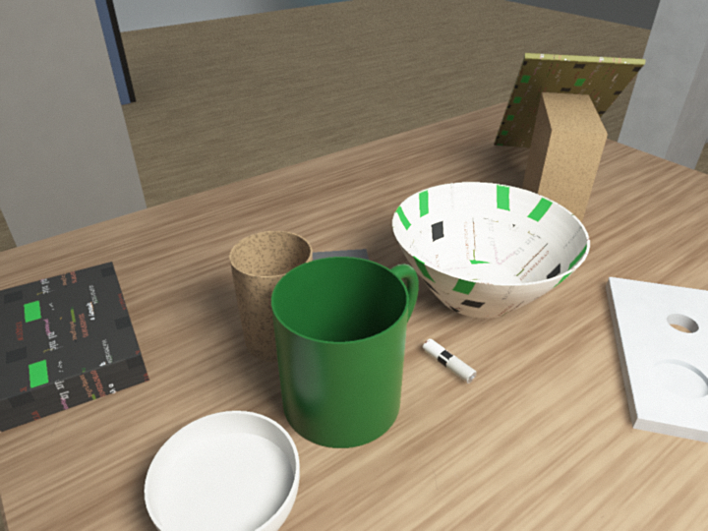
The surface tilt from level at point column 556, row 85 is 41°.
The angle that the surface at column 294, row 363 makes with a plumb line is 0°.
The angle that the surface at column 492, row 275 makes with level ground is 0°.
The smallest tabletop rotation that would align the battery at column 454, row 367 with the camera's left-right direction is 49°.
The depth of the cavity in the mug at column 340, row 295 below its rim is 9 centimeters.
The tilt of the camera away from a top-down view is 54°.
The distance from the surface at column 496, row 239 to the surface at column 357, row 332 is 18 centimeters.
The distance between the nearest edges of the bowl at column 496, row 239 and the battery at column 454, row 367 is 4 centimeters.
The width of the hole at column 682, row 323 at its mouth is 2 centimeters.
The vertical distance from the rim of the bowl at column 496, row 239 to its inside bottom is 6 centimeters.
